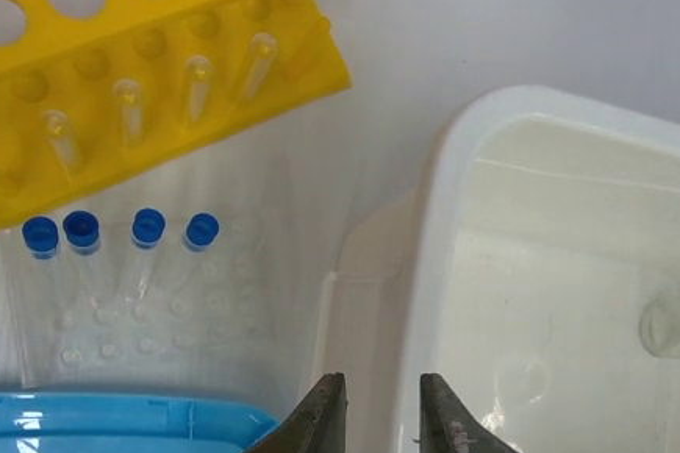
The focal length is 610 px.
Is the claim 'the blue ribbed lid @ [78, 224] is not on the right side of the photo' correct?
yes

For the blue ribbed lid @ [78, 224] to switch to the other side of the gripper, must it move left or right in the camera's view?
right

